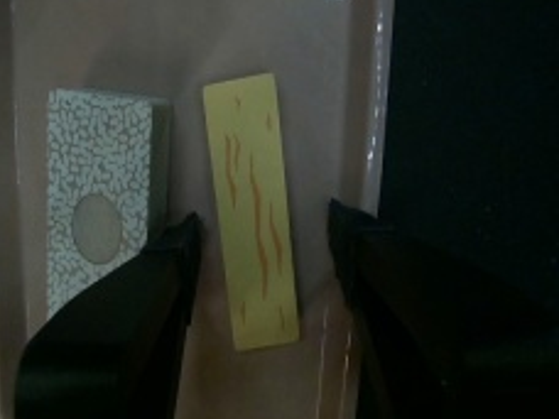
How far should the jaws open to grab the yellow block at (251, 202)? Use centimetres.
around 2.5 centimetres
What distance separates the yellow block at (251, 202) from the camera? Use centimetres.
around 13.9 centimetres
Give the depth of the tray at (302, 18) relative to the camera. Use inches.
around 5.5 inches
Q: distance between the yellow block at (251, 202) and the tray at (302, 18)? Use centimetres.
around 5.4 centimetres
